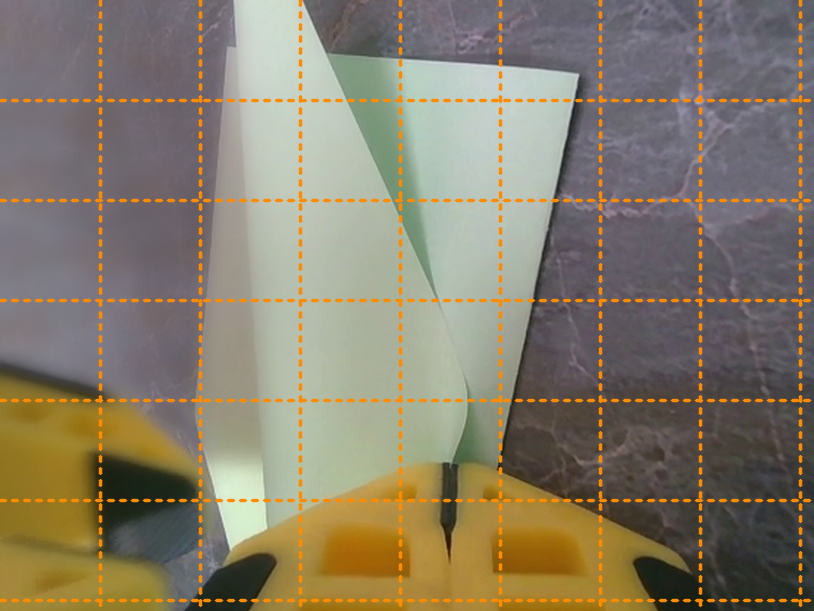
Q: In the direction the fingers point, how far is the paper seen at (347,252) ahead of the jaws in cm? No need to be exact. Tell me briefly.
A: Around 2 cm to go.
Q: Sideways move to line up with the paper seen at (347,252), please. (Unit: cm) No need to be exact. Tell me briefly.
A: My estimate is 2 cm to the left.
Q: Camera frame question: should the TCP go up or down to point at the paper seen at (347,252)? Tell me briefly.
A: Nudge it up.
